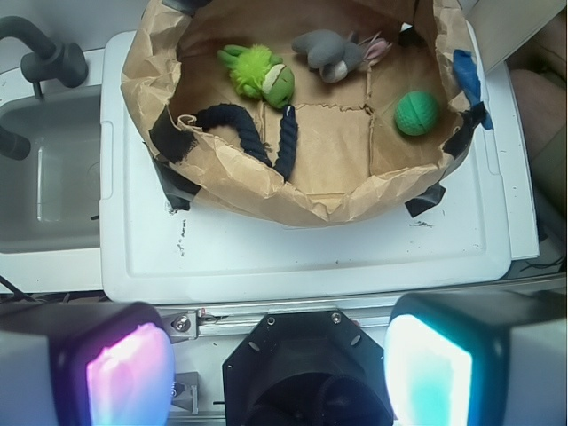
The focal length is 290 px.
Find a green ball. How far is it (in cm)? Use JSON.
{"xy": [417, 113], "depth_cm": 26.1}
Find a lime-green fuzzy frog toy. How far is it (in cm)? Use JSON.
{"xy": [259, 74], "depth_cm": 26.7}
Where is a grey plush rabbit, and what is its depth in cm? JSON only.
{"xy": [335, 55], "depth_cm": 26.0}
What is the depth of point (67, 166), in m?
0.340
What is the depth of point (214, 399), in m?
0.284
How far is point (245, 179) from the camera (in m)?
0.173
